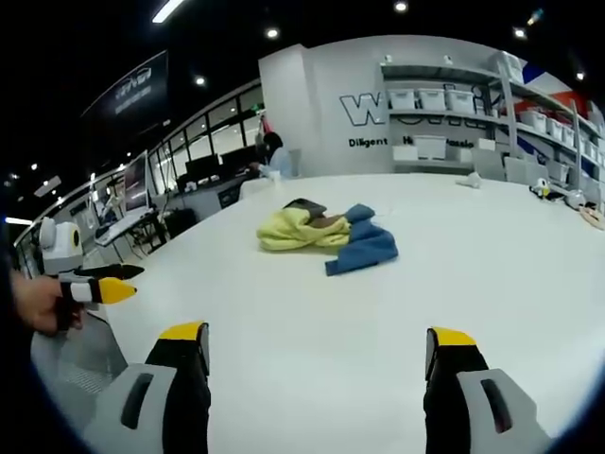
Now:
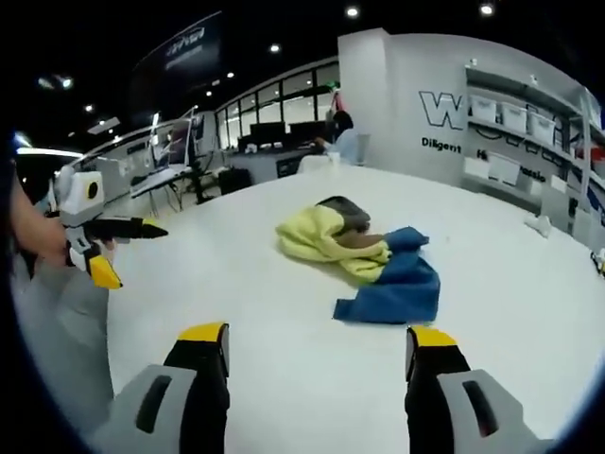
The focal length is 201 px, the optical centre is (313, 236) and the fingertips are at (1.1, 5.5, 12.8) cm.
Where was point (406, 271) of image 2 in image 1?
[366, 232]
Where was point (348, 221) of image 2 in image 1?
[312, 213]
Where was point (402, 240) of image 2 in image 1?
[356, 213]
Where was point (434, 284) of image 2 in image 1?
[389, 235]
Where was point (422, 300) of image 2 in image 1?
[384, 245]
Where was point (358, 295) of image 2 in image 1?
[339, 254]
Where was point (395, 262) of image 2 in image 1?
[356, 229]
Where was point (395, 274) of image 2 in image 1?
[359, 235]
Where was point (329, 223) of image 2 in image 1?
[299, 217]
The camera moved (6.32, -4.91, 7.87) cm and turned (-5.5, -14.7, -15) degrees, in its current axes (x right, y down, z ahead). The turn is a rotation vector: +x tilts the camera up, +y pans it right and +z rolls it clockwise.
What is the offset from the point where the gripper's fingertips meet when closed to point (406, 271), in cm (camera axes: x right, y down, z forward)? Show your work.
Match in image 1: (366, 232)
Lens distortion: too large to triangulate
Depth by eye ≈ 23.3 cm
Right of the camera ≈ 11.9 cm
Down from the camera ≈ 4.5 cm
Offset = (right, down, depth) - fingertips = (11.9, 4.5, 23.3) - (1.1, 5.5, 12.8) = (10.8, -1.0, 10.5) cm
Between the fingers? no
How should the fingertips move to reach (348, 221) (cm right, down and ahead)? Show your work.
Match in image 1: (312, 213)
Lens distortion: small
Corrected for the turn = (312, 213) rotated by (5.5, 14.7, 15) degrees = (374, 200)
Disparity in x = 374 - 348 = 26 px
Pixels from centre = 374 - 313 = 61 px
Depth = (focal length · move right - pixels from centre · move ahead) / disparity = (201 · 6.32 - 61 · 7.87) / 26 = (1270.32 - 480.07) / 26 = 790.25 / 26 = 30.4 cm
Right of the camera = (x - centre x) · depth / focal length = (348 - 313) · 30.4 / 201 = 5.3 cm
Down from the camera = (y - centre y) · depth / focal length = (221 - 236) · 30.4 / 201 = -2.3 cm
Offset = (right, down, depth) - fingertips = (5.3, -2.3, 30.4) - (1.1, 5.5, 12.8) = (4.2, -7.8, 17.6) cm
Between the fingers? no
